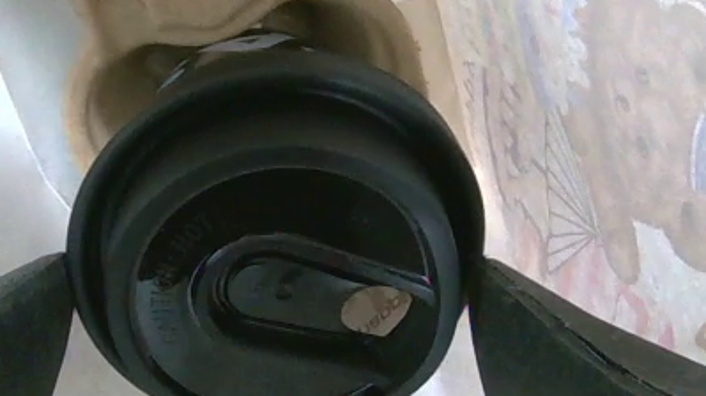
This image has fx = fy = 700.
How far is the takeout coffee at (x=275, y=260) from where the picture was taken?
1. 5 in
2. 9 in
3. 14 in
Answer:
1
